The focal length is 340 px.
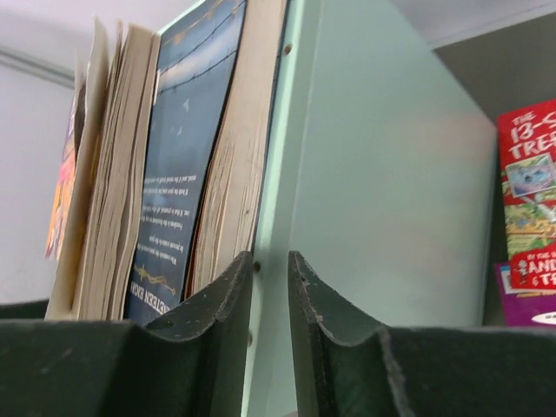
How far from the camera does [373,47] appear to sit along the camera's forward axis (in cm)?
20.6

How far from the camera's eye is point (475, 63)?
426 millimetres

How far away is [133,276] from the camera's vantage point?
0.741 feet

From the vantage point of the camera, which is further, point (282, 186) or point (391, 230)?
point (391, 230)

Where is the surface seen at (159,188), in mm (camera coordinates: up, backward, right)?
(15, -214, -74)

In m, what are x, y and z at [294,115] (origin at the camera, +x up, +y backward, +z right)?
(0.044, -0.159, 0.008)

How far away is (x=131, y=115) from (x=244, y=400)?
18.6cm

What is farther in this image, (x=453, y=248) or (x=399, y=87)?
(x=453, y=248)

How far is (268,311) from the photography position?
6.06 inches

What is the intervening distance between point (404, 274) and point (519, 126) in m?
0.25

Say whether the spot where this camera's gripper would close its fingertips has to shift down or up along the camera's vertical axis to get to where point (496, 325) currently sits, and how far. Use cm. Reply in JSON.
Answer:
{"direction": "down", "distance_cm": 10.1}

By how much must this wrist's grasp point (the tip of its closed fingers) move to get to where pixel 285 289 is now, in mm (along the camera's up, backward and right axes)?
(-17, -11, 7)

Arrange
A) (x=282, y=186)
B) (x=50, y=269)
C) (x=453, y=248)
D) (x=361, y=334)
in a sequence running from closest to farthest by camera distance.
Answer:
(x=361, y=334), (x=282, y=186), (x=453, y=248), (x=50, y=269)

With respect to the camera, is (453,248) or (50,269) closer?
(453,248)

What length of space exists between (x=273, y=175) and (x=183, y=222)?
64 millimetres

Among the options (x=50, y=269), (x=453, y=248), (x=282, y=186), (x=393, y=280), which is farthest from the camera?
(x=50, y=269)

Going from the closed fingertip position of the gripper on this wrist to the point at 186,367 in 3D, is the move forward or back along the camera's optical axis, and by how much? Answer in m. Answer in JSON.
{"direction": "back", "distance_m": 0.101}

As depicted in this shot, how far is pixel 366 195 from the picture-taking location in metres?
0.21

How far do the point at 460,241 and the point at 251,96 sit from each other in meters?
0.27

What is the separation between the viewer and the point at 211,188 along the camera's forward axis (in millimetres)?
174

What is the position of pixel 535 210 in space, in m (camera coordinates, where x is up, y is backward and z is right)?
(0.001, -0.335, 0.257)

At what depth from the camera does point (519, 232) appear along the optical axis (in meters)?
0.34

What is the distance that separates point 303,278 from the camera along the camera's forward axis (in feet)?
0.36

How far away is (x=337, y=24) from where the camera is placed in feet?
0.58

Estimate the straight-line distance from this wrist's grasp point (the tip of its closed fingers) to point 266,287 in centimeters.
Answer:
1.4

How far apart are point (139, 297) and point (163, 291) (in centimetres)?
3.2

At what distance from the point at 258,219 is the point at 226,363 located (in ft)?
0.29
